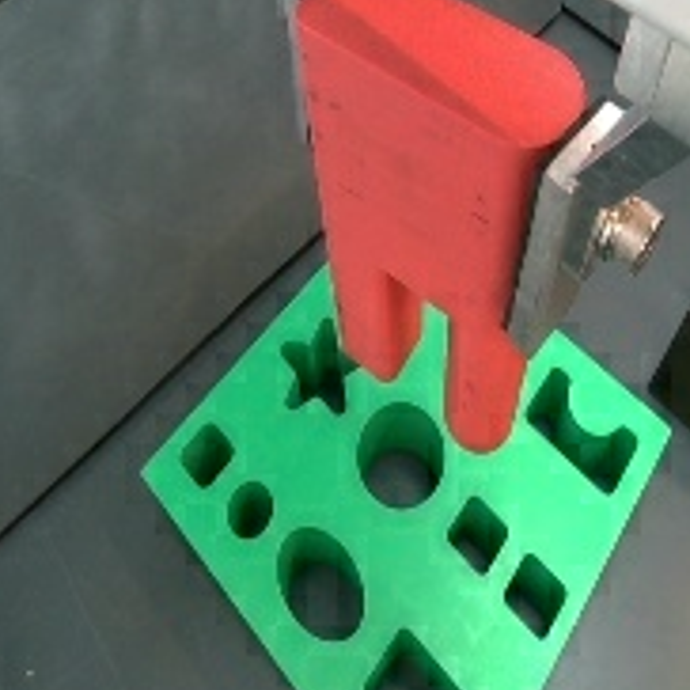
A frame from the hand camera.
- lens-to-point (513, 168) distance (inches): 4.3
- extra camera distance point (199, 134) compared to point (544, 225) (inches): 13.1
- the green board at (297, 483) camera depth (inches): 14.0
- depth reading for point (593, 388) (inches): 14.5
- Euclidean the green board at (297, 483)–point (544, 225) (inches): 10.6
